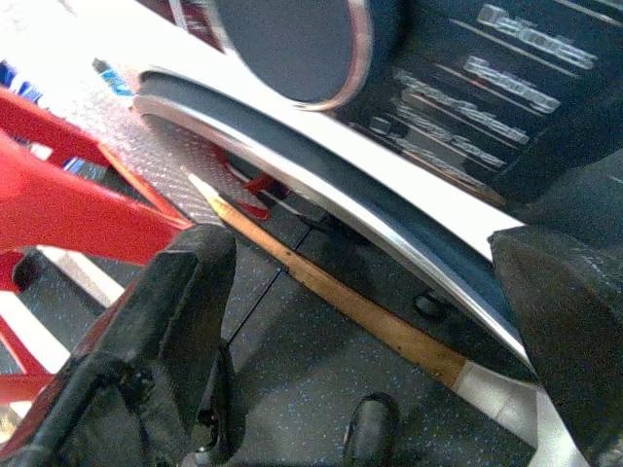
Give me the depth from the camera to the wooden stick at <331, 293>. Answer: 67.7 cm
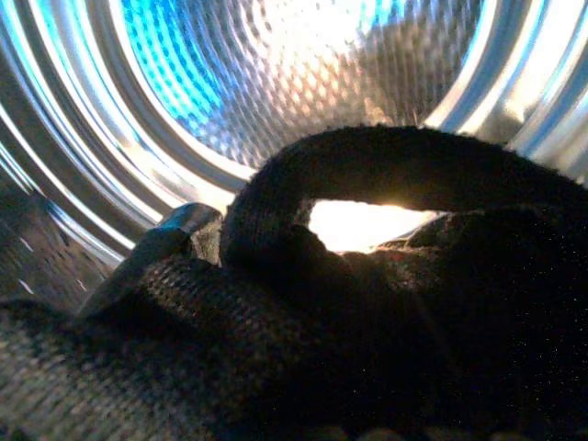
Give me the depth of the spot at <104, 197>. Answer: 39.2 cm
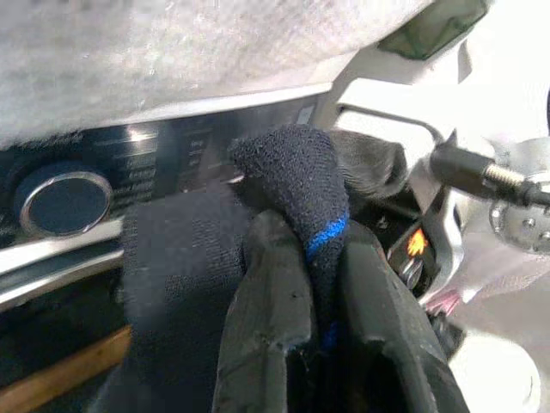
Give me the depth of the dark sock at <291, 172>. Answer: 7.9 cm
